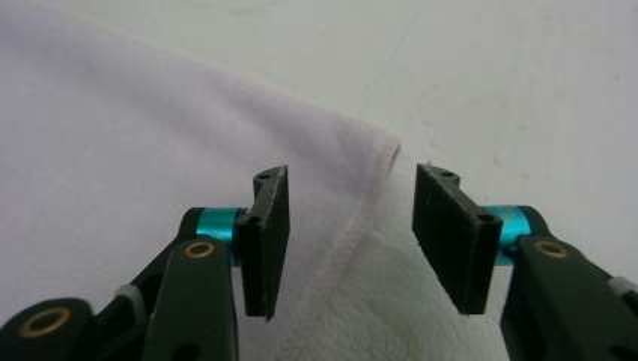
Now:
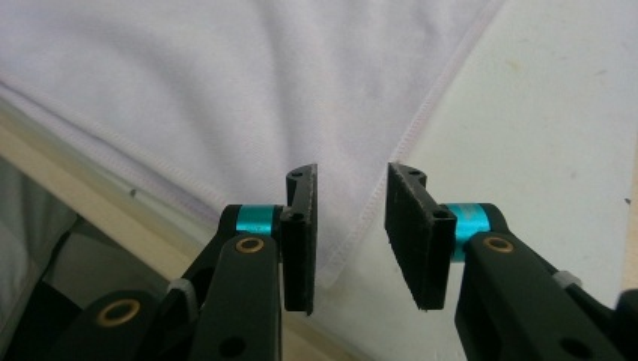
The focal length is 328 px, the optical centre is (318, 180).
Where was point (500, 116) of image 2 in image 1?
out of view
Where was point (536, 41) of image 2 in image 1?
hidden
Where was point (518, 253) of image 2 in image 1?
on the gripper
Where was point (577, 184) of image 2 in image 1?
out of view
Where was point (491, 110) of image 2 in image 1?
out of view
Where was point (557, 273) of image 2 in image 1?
on the gripper
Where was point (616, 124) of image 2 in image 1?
out of view
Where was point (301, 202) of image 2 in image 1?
on the gripper
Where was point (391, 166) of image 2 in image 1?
on the gripper
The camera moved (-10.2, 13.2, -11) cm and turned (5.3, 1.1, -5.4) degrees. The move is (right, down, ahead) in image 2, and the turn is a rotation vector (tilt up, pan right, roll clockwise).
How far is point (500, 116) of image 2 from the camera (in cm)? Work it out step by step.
In image 1: out of view, so can't triangulate
Depth ≈ 18.0 cm
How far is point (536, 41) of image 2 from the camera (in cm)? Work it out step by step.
In image 1: hidden, so can't triangulate
Depth ≈ 22.0 cm
